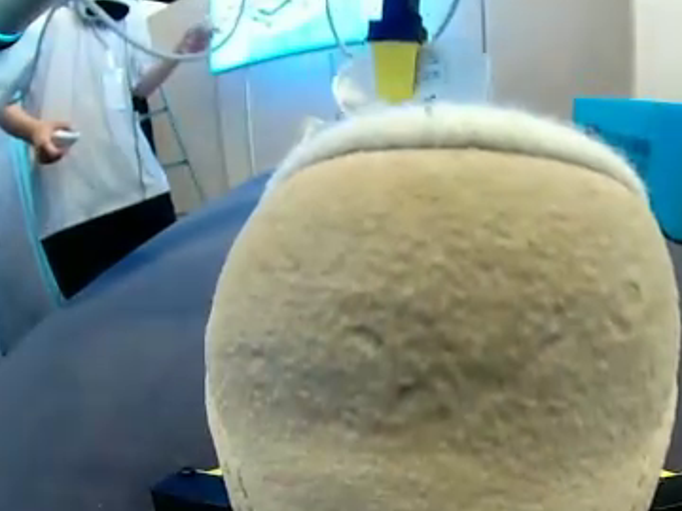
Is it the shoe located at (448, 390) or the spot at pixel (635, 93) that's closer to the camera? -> The shoe located at (448, 390).
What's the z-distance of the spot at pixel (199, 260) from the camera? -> 0.401m.
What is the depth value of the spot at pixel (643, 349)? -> 0.042m.
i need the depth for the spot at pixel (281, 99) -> 1.857m.
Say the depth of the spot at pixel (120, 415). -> 0.187m.
